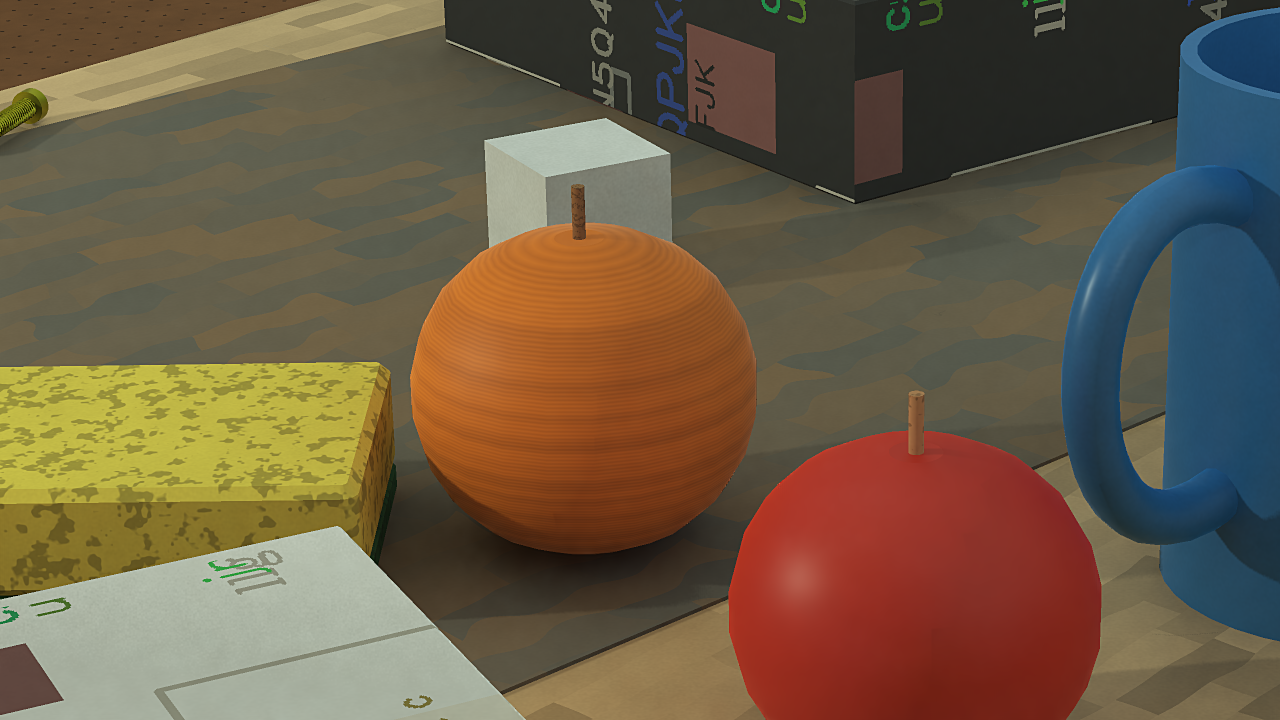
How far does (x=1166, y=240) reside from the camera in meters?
0.522

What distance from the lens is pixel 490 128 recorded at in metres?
0.847

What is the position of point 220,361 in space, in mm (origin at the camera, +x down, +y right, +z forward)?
(0, -93, 693)

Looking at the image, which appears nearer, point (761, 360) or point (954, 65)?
point (761, 360)

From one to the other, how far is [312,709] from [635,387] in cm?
18.4

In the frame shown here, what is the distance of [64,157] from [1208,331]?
385mm

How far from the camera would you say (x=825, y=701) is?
0.487 m

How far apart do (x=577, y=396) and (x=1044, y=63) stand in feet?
0.929

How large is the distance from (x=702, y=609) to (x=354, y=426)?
7.5cm

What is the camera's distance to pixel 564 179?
0.708 m

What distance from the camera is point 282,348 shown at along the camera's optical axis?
2.294 feet

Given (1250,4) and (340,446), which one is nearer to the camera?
(340,446)

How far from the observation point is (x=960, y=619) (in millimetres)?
480

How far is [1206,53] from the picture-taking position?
560 mm

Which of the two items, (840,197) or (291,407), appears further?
(840,197)

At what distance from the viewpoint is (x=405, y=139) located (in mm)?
840

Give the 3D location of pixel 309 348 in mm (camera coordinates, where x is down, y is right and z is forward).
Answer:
(-3, -74, 699)
